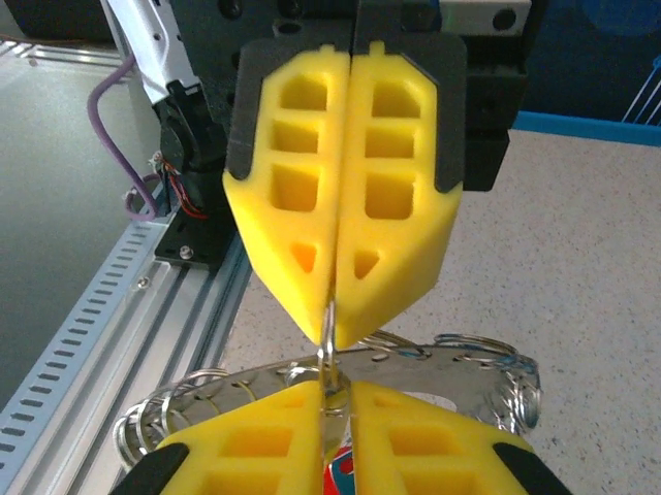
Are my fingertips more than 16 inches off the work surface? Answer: No
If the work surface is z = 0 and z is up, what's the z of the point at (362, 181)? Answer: Roughly 10.8 inches
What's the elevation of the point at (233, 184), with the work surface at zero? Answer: Roughly 10.7 inches
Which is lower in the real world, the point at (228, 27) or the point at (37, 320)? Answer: The point at (37, 320)
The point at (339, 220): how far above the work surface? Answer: Roughly 10.7 inches
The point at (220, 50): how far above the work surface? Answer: Roughly 11.0 inches
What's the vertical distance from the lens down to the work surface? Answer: Roughly 13.0 inches
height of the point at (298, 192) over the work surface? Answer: Roughly 10.6 inches
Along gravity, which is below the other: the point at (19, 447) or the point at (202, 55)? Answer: The point at (19, 447)
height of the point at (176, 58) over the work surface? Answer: Roughly 7.0 inches
